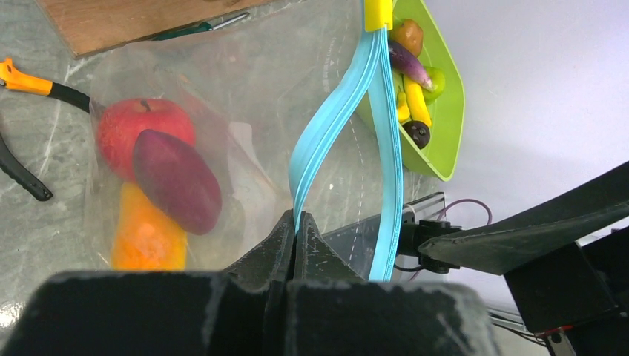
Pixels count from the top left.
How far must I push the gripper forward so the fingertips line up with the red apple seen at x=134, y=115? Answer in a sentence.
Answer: Looking down the gripper's axis, the fingertips are behind the red apple seen at x=134, y=115 by 13.7 cm.
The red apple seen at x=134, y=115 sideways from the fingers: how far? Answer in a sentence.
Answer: The left-right offset of the red apple seen at x=134, y=115 with respect to the end effector is 15.2 cm to the left.
